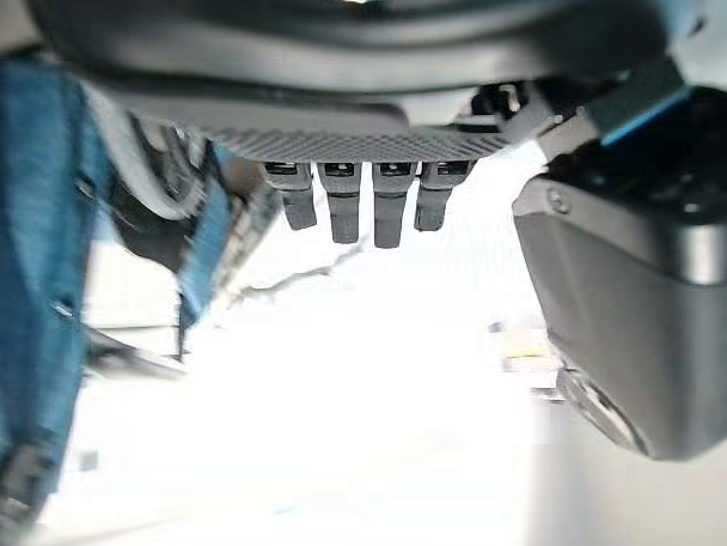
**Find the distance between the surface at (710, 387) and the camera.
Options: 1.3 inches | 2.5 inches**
2.5 inches

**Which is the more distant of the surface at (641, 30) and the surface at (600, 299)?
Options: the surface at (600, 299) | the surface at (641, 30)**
the surface at (600, 299)

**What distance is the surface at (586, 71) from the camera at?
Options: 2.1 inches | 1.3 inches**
2.1 inches

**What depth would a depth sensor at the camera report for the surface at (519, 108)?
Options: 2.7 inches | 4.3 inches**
2.7 inches

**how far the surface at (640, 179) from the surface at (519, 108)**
0.9 inches

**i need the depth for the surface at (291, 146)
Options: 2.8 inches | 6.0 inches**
2.8 inches

